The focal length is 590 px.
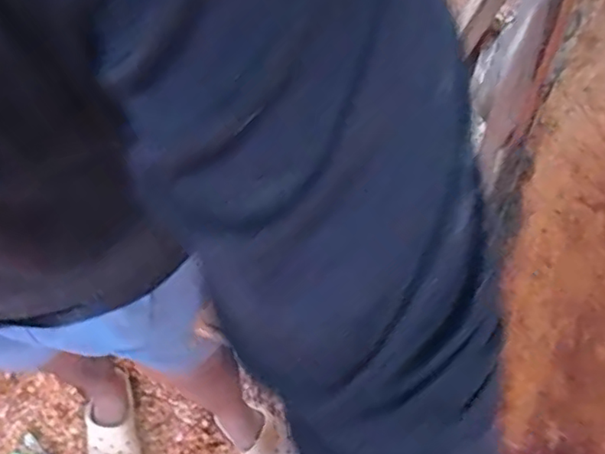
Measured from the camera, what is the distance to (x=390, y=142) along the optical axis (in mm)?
155

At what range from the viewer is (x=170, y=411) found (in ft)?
4.092

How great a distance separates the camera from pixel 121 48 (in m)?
0.153

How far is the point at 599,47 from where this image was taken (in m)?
0.767

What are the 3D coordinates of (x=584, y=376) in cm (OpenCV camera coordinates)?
(25.0, 13.5, 52.9)

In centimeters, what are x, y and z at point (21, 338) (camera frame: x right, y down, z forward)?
(-27.5, 10.8, 54.5)

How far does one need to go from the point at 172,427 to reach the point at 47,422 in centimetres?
27.1

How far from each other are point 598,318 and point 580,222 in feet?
0.344

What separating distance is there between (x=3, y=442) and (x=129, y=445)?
281 mm

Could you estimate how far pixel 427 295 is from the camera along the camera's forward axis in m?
0.181

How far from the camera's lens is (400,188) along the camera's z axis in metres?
0.164

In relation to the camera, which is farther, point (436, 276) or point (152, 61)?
point (436, 276)

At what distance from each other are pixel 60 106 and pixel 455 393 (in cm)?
16.4

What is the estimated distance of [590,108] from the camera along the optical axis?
0.713 meters

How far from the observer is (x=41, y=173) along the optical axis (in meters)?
0.225

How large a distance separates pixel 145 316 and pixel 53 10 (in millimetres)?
469

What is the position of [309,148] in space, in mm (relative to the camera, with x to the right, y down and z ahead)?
(1, -19, 148)

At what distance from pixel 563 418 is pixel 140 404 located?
97.8cm

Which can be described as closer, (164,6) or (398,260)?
(164,6)

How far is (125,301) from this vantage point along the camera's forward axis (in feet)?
1.828
